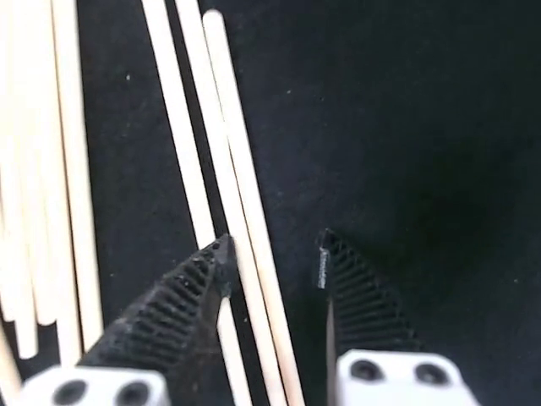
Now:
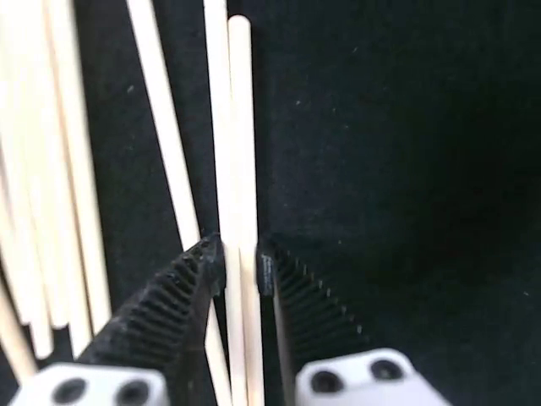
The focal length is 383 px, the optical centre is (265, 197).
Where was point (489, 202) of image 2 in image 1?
[473, 190]
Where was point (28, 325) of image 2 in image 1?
[12, 323]
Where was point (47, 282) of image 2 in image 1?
[35, 276]
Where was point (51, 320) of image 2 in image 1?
[37, 318]
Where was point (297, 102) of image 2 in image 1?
[288, 92]
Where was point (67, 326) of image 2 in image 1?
[54, 323]
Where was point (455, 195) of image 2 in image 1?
[440, 184]
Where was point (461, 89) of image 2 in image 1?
[441, 81]
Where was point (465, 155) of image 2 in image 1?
[448, 144]
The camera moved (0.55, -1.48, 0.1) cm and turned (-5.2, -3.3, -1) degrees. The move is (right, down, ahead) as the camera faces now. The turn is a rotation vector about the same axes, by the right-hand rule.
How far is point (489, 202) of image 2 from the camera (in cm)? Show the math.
In image 1: (473, 190)
Lens distortion: small
With the camera's turn undone = (473, 190) rotated by (5.2, 3.3, 1) degrees = (504, 158)
Shift in y = 158 − 202 = -44 px
Pixels from centre = 158 − 197 = -39 px
Depth = (focal length × move down − pixels from centre × move ahead) ÷ shift = (383 × (-1.48) − (-39) × 0.1) ÷ (-44) = (-566.84 − (-3.9)) ÷ (-44) = -562.94 ÷ (-44) = 12.8 cm
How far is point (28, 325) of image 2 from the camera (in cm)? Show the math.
In image 1: (12, 323)
Lens distortion: small
With the camera's turn undone = (12, 323) rotated by (5.2, 3.3, 1) degrees = (46, 278)
Shift in y = 278 − 325 = -47 px
Pixels from centre = 278 − 197 = 81 px
Depth = (focal length × move down − pixels from centre × move ahead) ÷ shift = (383 × (-1.48) − 81 × 0.1) ÷ (-47) = (-566.84 − 8.1) ÷ (-47) = -574.94 ÷ (-47) = 12.2 cm
